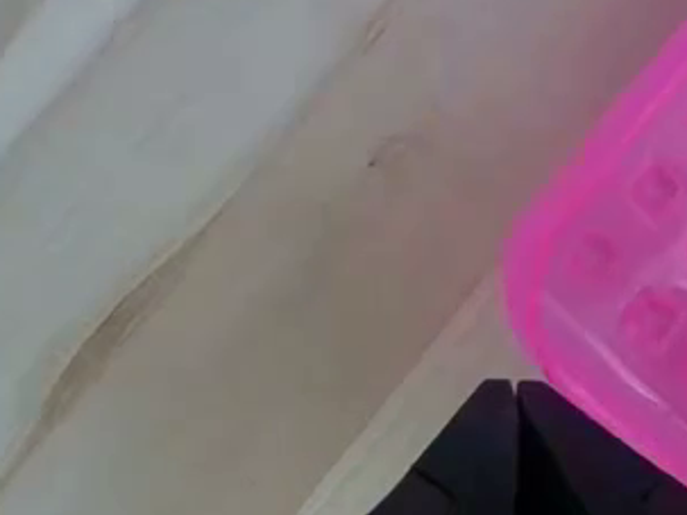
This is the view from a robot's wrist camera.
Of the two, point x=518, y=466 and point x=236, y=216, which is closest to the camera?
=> point x=518, y=466
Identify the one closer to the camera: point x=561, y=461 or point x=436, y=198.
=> point x=561, y=461
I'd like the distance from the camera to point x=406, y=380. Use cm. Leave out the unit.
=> 14.4
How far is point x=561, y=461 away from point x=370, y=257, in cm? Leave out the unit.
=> 7.3
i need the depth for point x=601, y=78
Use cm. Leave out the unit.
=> 14.1
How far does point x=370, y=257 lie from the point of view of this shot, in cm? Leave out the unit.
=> 14.2
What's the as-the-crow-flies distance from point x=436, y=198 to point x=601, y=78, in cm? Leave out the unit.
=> 4.1
